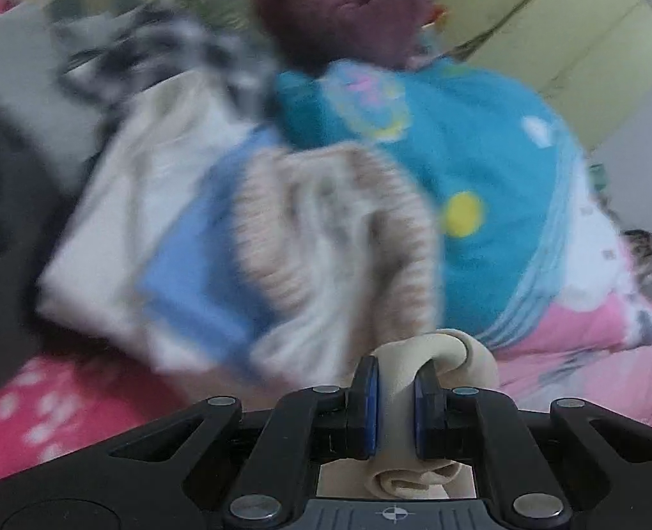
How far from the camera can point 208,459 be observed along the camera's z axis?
7.9 cm

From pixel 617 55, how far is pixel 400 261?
2.033 metres

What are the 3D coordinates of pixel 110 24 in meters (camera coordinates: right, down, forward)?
(-0.245, -0.255, 0.435)

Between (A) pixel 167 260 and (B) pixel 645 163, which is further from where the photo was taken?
(B) pixel 645 163

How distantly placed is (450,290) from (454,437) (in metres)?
0.517

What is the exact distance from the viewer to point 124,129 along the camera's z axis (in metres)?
0.349

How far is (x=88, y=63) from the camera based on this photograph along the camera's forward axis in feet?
1.274

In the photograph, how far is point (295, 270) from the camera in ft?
1.049

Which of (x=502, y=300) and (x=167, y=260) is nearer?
(x=167, y=260)

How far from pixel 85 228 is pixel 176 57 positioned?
7.85 inches

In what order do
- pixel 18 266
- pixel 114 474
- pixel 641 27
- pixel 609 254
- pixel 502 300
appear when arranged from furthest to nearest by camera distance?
pixel 641 27
pixel 609 254
pixel 502 300
pixel 18 266
pixel 114 474

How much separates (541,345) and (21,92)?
0.727 meters

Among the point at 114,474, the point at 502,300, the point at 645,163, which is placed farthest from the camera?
the point at 645,163

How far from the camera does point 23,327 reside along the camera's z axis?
0.945 feet

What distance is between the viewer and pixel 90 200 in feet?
1.075

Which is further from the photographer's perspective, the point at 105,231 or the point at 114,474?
the point at 105,231

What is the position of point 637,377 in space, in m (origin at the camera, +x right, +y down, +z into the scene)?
(0.577, 0.219, 0.741)

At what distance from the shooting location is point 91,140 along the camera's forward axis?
352 mm

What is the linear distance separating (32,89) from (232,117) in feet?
0.606

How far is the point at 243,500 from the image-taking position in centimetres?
6.6

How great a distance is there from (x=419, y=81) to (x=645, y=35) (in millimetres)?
1778

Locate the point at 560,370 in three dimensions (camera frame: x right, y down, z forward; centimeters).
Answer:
(37.5, 17.4, 69.2)

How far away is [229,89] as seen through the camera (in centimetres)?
44.5
